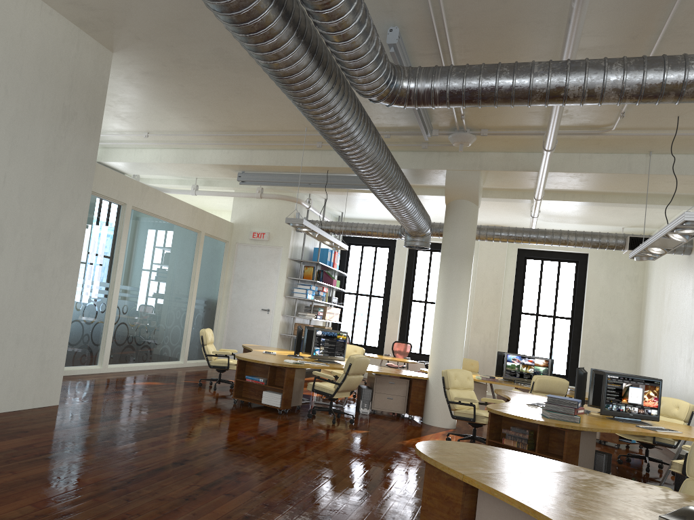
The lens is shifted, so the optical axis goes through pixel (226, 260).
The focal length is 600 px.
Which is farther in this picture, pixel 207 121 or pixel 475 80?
pixel 207 121

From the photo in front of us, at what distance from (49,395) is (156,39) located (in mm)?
4389

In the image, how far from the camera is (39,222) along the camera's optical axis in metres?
6.72

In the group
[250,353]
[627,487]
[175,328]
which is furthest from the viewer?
[175,328]

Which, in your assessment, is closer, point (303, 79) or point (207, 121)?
point (303, 79)

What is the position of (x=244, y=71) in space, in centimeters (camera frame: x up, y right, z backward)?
(240, 22, -764)

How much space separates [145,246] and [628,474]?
27.4ft

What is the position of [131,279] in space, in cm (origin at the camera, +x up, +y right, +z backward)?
(-36, -179, -1124)

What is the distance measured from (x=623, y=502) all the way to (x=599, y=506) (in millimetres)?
278

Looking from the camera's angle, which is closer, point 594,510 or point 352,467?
point 594,510

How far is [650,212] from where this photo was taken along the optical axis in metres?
12.0

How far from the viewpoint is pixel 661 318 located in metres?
12.2

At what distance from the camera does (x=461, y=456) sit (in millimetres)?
3689

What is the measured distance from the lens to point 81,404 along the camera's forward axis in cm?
750

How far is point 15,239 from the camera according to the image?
21.1 feet

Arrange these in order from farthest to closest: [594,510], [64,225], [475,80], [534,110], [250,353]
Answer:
[250,353], [534,110], [64,225], [475,80], [594,510]

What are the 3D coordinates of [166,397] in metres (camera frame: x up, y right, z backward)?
(-2.04, -0.90, -8.94)

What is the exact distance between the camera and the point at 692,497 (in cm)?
340

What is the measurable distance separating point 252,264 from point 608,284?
8643 millimetres

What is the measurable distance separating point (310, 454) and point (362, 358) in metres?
2.52

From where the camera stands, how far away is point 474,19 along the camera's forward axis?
18.5ft

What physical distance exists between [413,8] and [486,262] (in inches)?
447

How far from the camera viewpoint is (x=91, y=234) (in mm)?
10073
